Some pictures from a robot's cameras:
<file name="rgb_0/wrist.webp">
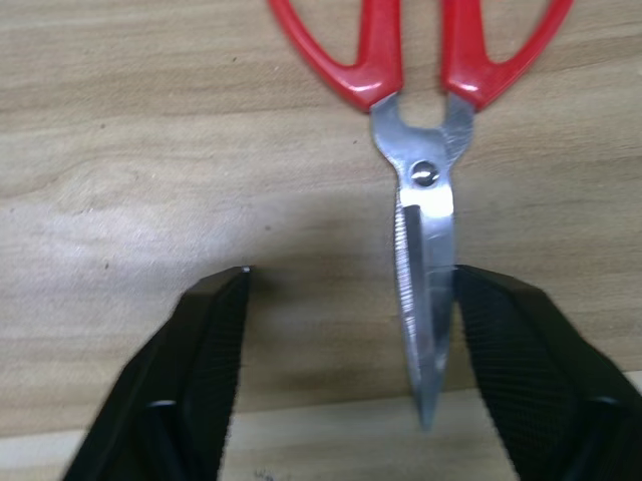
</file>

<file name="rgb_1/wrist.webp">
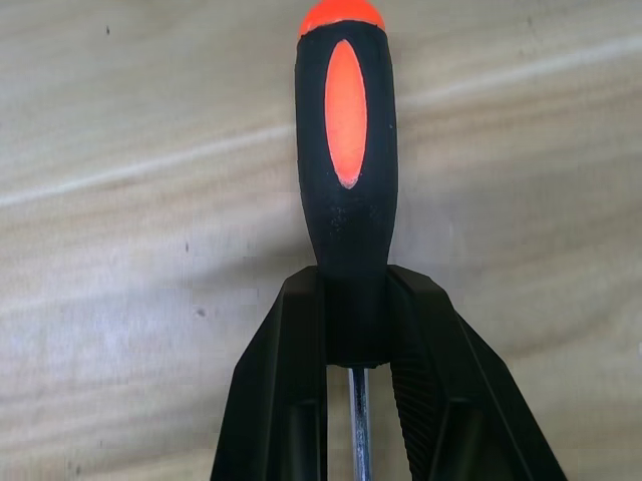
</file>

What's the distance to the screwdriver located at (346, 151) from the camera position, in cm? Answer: 8.7 centimetres
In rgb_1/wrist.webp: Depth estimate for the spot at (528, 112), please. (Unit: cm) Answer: 10.9 centimetres
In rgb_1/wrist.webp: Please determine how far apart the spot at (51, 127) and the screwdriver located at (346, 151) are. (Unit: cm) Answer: 8.6 centimetres
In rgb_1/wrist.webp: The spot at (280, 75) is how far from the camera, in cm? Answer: 11.0 centimetres
